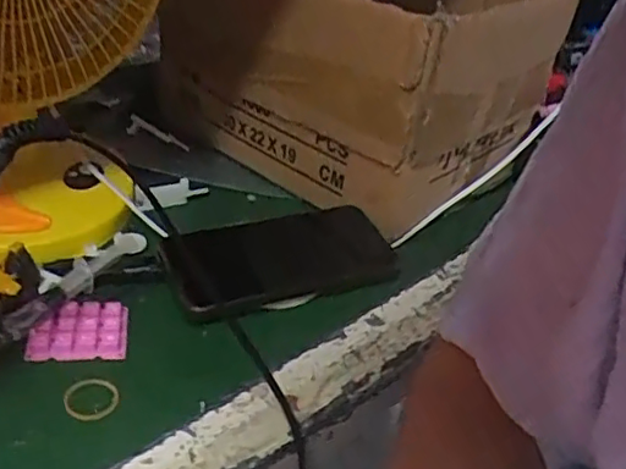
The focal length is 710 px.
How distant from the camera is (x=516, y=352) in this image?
32.9 cm

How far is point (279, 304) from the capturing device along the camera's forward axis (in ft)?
1.62

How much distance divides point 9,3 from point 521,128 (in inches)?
17.90

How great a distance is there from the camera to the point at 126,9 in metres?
0.48

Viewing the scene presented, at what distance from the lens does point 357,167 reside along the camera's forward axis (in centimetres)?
55.9

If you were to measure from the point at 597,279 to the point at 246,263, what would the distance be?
30.0 cm

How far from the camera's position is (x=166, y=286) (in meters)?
0.51

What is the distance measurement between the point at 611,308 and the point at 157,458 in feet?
0.76

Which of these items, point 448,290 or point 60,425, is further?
point 448,290

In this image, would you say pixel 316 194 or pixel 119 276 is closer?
pixel 119 276

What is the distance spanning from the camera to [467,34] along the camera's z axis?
501 millimetres

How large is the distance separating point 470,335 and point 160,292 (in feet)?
0.75

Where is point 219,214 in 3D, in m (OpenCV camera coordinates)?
(-0.081, -0.017, 0.613)

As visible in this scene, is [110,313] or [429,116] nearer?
[110,313]

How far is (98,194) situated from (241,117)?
0.15 metres

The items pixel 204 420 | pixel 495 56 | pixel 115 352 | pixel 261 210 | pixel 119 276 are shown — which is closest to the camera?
pixel 204 420

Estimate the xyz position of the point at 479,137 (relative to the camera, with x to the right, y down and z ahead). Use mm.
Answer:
(141, -82, 611)

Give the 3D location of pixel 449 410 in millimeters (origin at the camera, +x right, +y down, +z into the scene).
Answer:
(68, 88, 361)

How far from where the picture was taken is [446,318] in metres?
0.40

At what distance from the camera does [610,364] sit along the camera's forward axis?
267 mm

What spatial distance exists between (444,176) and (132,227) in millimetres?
257

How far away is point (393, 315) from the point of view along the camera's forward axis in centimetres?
48.9

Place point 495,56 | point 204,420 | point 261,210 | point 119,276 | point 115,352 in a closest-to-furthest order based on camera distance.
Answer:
point 204,420, point 115,352, point 119,276, point 495,56, point 261,210
